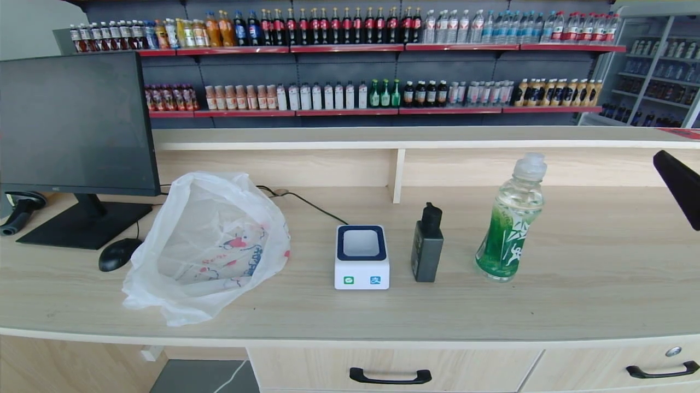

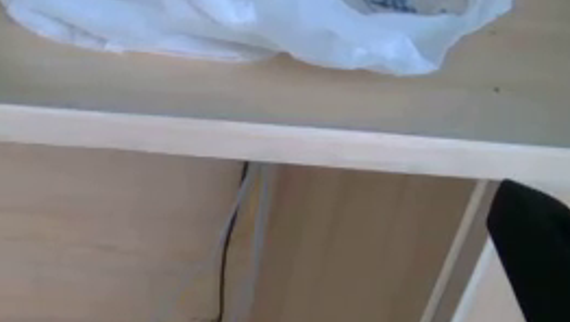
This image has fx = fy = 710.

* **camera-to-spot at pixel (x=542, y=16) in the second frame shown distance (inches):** 18.6
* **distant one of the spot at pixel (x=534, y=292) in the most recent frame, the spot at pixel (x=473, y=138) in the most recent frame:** spot at pixel (x=473, y=138) in the most recent frame
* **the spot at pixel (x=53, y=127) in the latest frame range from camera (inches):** 11.4
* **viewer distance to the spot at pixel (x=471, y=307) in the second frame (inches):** 14.9
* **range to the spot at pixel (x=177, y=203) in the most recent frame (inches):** 33.8
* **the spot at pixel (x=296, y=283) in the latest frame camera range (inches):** 27.3
